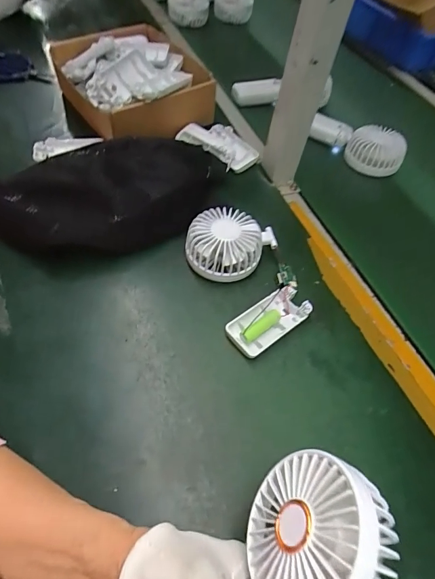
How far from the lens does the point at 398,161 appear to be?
60.3 cm

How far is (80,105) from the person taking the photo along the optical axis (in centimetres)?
59.3

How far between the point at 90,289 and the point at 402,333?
0.35 meters

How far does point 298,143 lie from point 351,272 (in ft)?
0.62

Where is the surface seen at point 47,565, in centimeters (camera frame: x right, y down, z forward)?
(-11.3, 18.3, 26.0)

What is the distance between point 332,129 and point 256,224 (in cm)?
30.8

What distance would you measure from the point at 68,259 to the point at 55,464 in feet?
0.74

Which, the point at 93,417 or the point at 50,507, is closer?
the point at 50,507

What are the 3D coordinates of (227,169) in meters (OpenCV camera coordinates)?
(0.014, -0.166, 0.540)

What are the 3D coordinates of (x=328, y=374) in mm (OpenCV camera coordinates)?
(113, 87, 400)

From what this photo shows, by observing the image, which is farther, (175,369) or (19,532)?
(175,369)

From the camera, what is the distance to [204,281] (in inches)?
17.63

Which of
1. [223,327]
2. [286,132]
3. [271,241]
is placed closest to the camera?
[223,327]

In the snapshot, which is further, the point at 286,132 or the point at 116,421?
the point at 286,132

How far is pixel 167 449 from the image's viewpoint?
1.138 ft

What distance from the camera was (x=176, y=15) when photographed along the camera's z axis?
85.8 centimetres

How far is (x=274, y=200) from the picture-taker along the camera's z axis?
1.803 ft

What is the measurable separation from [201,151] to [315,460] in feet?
1.38

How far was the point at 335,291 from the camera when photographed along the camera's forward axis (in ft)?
1.51

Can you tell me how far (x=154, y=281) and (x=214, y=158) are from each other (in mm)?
199

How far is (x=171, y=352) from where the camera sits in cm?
39.7

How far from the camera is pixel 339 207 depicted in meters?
0.80

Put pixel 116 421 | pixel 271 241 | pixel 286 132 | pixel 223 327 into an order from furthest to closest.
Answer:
pixel 286 132, pixel 271 241, pixel 223 327, pixel 116 421
